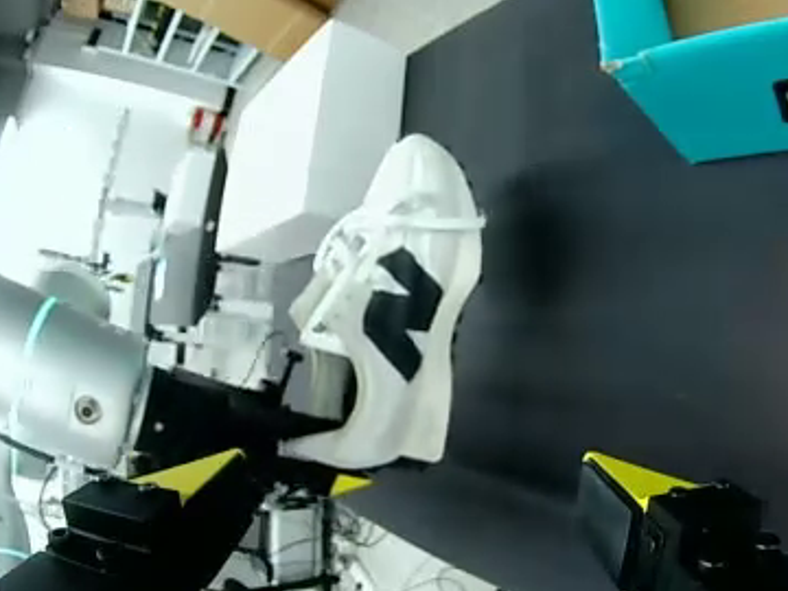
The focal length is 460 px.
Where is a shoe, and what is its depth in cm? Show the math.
Location: (397, 272)
Edge pixels: (307, 287), (457, 318)
Span in the image = sqrt((457 - 307)**2 + (318 - 287)**2) = 153 px
Real span ~ 12.6 cm
Depth = focal length * real span / span in the image = 460 * 12.6 / 153 = 37.9 cm
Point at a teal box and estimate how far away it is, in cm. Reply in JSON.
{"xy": [716, 93], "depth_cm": 22.1}
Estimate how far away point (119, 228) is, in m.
3.624
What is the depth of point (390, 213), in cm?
36.5
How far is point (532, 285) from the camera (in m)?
0.443
